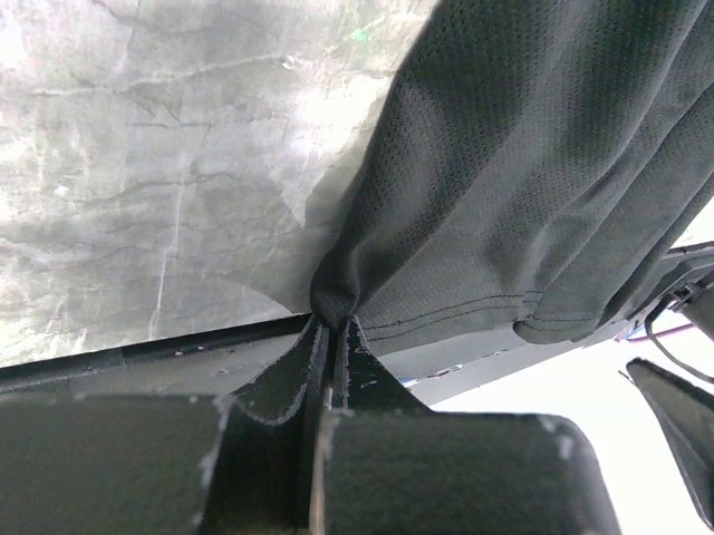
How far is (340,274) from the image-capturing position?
0.128 m

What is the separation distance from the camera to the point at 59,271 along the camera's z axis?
89mm

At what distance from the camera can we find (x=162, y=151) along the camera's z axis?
0.262ft

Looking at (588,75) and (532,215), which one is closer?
(588,75)

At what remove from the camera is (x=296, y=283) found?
130 millimetres

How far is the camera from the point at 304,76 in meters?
0.082

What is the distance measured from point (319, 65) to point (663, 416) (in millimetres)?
222

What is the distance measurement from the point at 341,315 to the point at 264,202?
48mm

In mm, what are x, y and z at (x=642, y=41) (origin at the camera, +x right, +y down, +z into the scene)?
(71, -57, 107)

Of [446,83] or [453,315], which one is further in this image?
[453,315]

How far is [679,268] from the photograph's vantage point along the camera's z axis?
348 millimetres

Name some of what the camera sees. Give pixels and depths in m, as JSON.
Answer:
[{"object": "cloth", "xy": [536, 166], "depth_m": 0.136}]

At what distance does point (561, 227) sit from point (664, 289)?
10.27 inches

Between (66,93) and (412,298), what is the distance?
0.121 m

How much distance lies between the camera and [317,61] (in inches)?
3.18

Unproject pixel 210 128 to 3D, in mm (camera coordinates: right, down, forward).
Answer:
(-27, -26, 81)

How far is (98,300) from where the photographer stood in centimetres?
9.9
